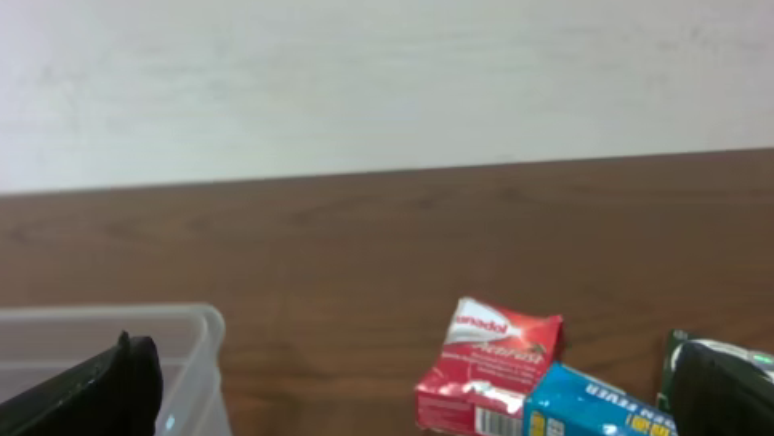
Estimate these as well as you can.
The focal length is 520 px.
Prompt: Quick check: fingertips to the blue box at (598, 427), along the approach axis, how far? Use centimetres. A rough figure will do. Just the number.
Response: 6

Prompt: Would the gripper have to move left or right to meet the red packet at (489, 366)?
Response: right

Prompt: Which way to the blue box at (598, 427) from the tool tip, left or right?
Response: right

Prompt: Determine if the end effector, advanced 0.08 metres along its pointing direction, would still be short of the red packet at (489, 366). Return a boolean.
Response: true

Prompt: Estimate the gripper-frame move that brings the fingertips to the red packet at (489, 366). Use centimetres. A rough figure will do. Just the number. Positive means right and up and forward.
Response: [4, -14, 15]

